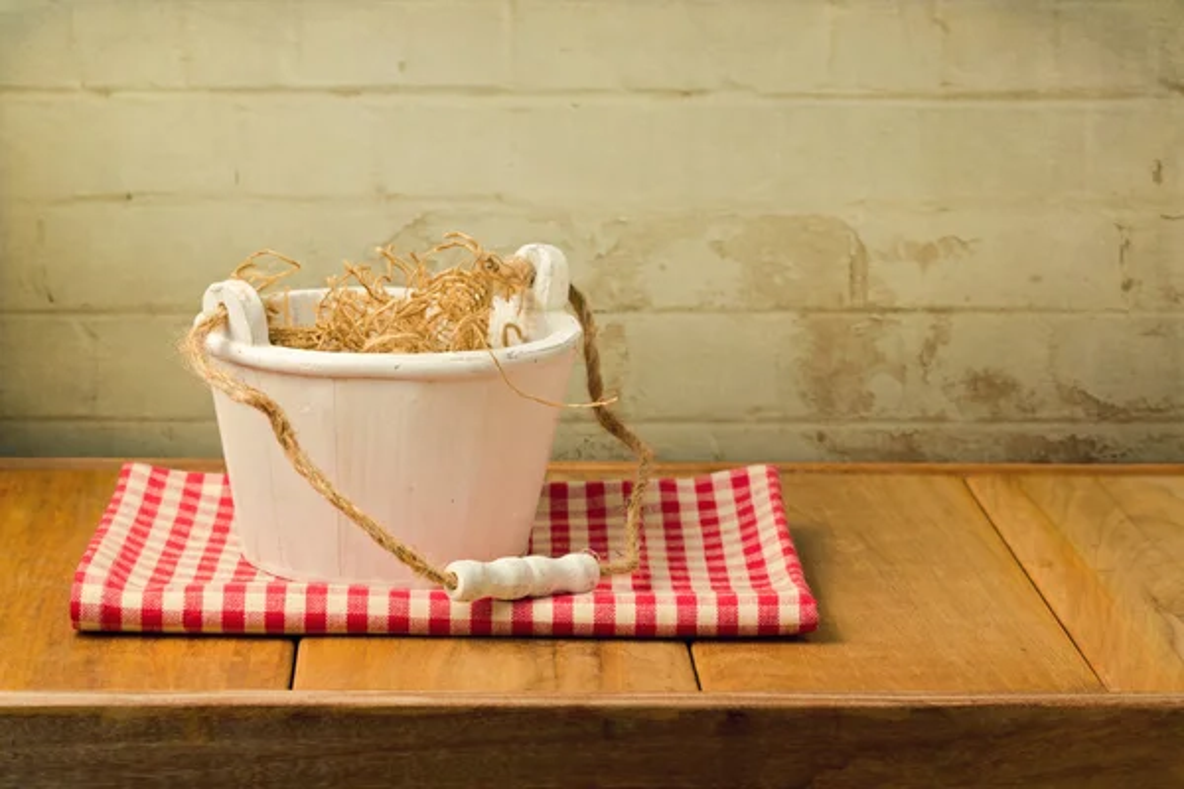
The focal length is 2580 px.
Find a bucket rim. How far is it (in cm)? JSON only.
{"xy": [397, 363], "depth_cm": 141.6}
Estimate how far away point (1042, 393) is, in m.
1.914
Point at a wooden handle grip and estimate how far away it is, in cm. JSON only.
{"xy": [523, 576], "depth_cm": 146.2}
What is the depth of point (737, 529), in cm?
162.6
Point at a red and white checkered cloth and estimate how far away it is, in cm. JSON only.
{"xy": [669, 588], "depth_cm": 151.8}
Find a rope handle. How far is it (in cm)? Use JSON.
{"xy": [454, 573], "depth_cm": 144.7}
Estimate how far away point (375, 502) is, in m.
1.458
